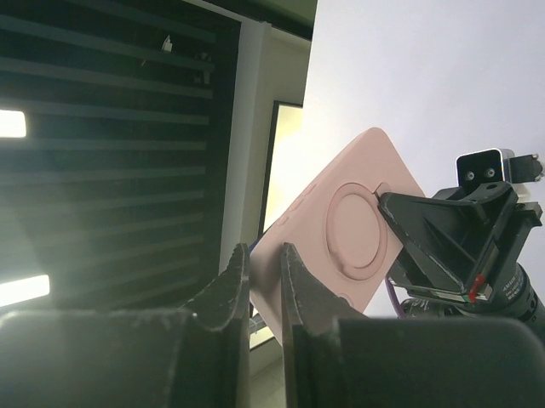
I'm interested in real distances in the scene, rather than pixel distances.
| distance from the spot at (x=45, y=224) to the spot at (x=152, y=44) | 1.06 m |
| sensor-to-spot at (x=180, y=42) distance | 1.80 m |
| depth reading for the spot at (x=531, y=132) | 0.52 m |
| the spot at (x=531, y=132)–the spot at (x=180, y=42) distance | 1.75 m |
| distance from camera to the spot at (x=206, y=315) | 0.07 m |
